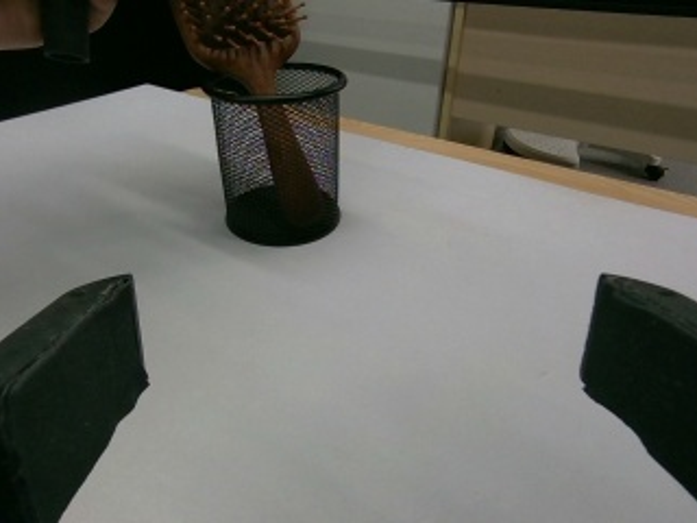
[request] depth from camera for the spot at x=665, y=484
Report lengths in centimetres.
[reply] Roughly 18.5cm from the viewpoint.
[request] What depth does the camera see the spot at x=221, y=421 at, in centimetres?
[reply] Somewhere near 19.8cm.
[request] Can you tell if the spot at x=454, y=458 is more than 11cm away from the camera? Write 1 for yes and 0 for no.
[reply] 1
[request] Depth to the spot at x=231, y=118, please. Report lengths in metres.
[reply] Its depth is about 0.274m.
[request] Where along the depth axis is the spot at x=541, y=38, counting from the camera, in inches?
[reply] About 50.8in.
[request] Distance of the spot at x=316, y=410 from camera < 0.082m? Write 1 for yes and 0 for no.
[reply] 0
